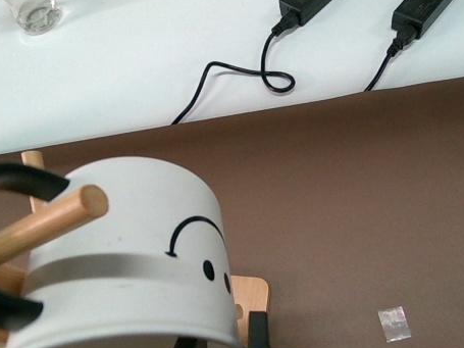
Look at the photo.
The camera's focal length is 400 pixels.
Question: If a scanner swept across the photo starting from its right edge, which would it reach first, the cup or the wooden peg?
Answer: the cup

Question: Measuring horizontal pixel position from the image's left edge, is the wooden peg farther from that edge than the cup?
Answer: no

